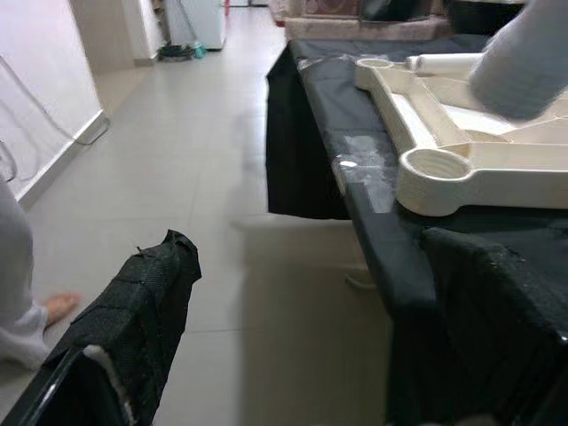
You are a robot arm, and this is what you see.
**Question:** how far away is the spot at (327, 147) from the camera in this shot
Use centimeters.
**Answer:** From where the picture was taken, the spot at (327, 147) is about 42.9 cm away.

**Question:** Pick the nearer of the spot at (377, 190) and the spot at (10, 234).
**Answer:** Of the spot at (10, 234) and the spot at (377, 190), the one nearer the lens is the spot at (377, 190).

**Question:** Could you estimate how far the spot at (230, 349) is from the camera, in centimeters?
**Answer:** Seen from the camera, the spot at (230, 349) lies at a depth of 93.8 cm.

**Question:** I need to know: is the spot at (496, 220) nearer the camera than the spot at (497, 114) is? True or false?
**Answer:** false

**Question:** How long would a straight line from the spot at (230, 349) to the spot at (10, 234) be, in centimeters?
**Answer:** In the real scene, the spot at (230, 349) and the spot at (10, 234) are separated by 56.8 cm, point to point.

